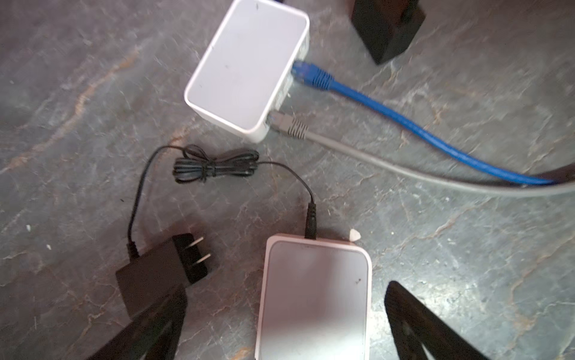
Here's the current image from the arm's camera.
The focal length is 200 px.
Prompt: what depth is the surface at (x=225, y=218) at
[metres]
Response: 0.167 metres

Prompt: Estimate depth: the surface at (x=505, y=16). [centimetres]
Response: 16.7 centimetres

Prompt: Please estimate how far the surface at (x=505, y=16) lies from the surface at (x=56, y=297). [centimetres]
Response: 43.6 centimetres

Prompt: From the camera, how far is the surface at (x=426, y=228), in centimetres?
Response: 14.9 centimetres

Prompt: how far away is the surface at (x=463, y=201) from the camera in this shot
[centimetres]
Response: 15.0 centimetres

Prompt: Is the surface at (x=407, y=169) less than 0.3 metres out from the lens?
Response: Yes

